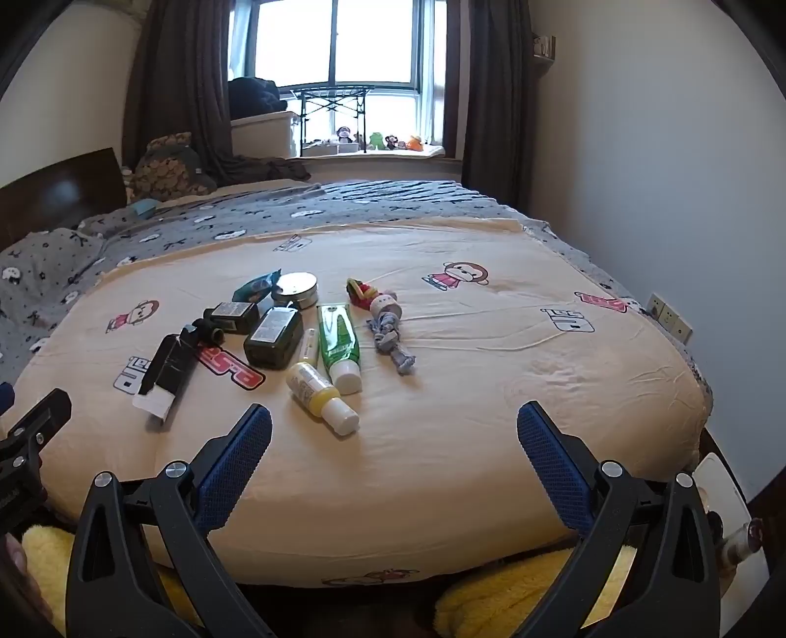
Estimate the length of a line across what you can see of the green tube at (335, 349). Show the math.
True size ≈ 4.2 cm
Edge pixels: (320, 350), (359, 348)
Size in the image = √((359 - 320)² + (350 - 348)²) = 39 px
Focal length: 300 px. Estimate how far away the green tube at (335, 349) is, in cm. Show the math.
Distance from the camera = focal length · true size / size in the image = 300 · 4.2 / 39 = 32.3 cm
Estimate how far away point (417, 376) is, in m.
0.302
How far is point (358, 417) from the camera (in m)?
0.242
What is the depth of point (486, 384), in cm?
29.0
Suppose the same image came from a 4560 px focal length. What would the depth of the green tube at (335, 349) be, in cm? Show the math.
Distance from the camera = focal length · true size / size in the image = 4560 · 4.2 / 39 = 491.1 cm
